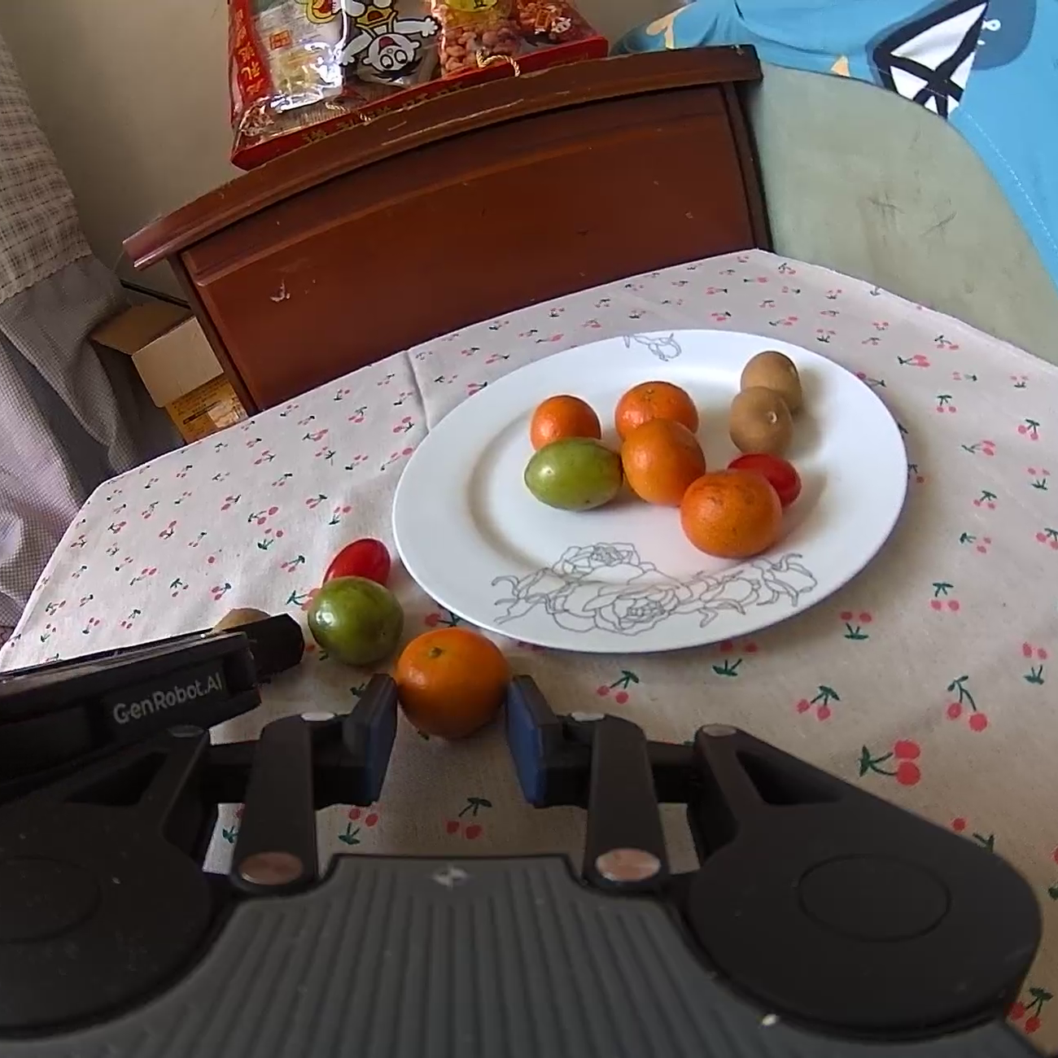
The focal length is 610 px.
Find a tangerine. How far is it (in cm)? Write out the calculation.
Location: (452, 683)
Endpoints: (436, 629), (471, 735)
Span in pixels = sqrt((471 - 436)**2 + (735 - 629)**2) = 112 px
Physical span ~ 2.7 cm
Depth = focal length * physical span / span in pixels = 610 * 2.7 / 112 = 14.7 cm
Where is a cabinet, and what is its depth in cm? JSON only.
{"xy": [457, 229], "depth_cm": 38.8}
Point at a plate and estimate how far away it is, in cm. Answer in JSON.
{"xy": [856, 522], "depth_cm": 15.8}
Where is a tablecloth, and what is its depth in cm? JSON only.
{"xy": [945, 733], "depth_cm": 10.9}
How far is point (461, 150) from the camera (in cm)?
35.2
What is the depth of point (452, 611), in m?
0.188
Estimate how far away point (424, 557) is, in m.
0.215
